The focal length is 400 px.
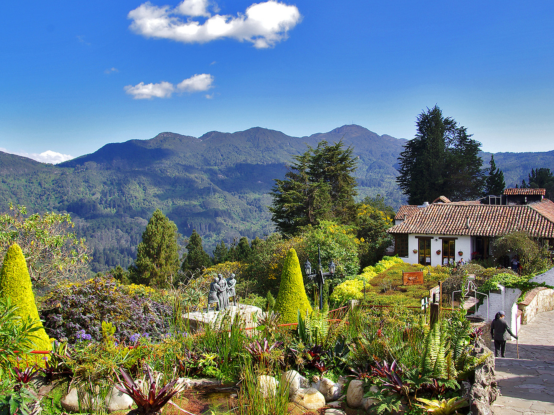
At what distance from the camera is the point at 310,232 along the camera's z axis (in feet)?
72.4

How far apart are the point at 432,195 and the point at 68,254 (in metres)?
31.9

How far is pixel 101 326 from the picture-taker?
7.70 m

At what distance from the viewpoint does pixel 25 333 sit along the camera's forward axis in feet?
17.2

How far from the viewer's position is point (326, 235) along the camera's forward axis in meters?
20.0

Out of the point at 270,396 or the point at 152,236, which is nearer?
the point at 270,396

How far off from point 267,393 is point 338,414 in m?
1.26

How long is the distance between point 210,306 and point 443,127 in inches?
1427

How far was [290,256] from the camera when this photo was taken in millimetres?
9971

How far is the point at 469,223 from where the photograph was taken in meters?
23.3

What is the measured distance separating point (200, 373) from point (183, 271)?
31.2m

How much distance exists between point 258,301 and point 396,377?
11042 millimetres

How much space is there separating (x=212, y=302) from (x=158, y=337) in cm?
268

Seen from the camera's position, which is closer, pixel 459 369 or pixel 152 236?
pixel 459 369

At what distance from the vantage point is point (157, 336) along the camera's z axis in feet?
26.1

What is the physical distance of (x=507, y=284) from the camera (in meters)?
13.8

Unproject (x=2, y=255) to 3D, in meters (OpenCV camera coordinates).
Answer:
(-9.74, 1.72, 15.05)

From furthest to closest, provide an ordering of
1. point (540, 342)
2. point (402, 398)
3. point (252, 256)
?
point (252, 256)
point (540, 342)
point (402, 398)

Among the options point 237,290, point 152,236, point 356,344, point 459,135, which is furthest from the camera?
point 459,135

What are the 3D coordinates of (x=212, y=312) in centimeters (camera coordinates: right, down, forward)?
(-164, 269, 1030)

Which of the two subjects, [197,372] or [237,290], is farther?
[237,290]

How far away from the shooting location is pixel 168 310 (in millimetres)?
8956

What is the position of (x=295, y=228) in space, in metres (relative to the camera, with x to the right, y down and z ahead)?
(1.42, 1.61, 29.51)
